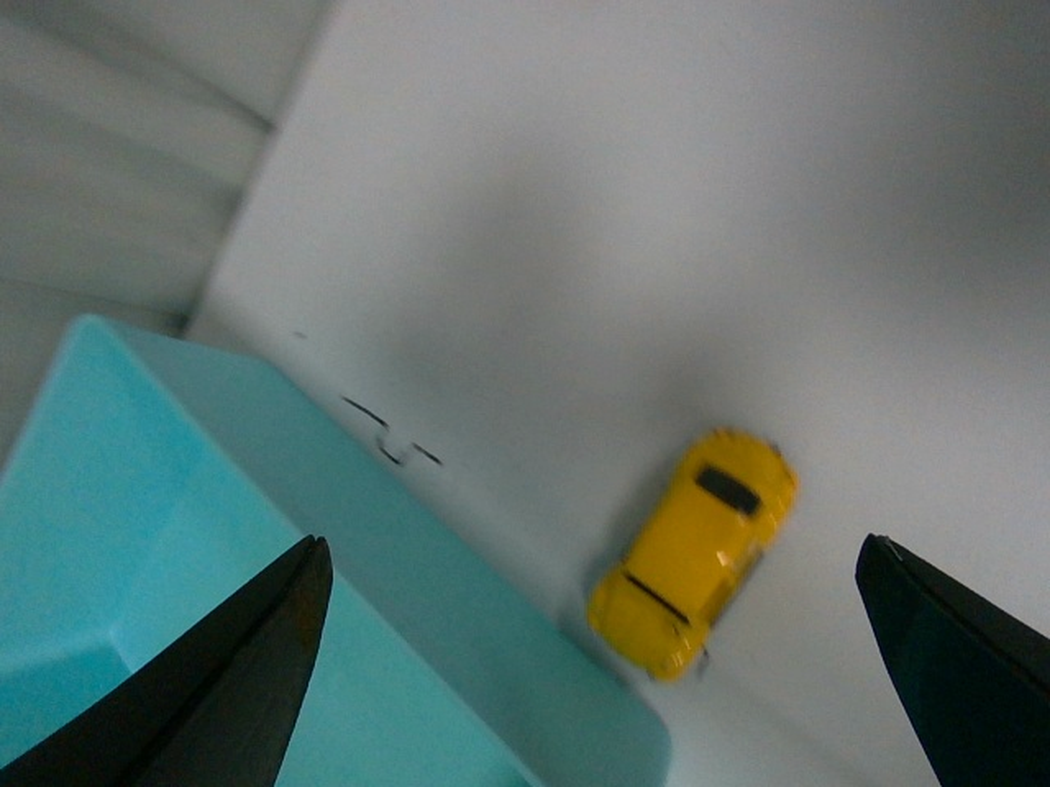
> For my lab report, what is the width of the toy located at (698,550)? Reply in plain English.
The toy located at (698,550) has a width of 1.7 in.
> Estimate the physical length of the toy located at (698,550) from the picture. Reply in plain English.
The real-world length of the toy located at (698,550) comes to approximately 4.1 in.
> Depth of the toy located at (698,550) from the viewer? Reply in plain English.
The toy located at (698,550) lies at roughly 9.4 in from the camera.
